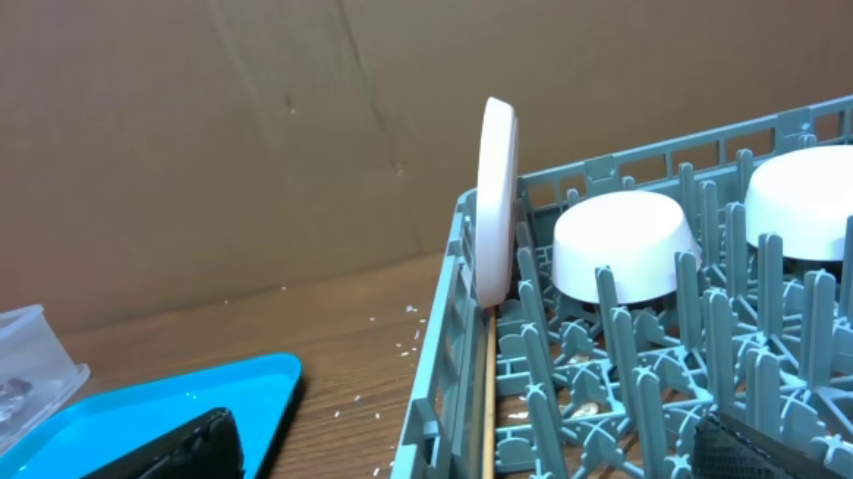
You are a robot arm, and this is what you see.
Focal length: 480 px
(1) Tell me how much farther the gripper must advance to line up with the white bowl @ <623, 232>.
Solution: 253 mm
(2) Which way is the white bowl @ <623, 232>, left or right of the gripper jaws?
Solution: right
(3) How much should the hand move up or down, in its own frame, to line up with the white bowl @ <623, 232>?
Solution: down: 53 mm
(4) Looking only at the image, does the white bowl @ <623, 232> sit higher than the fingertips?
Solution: yes
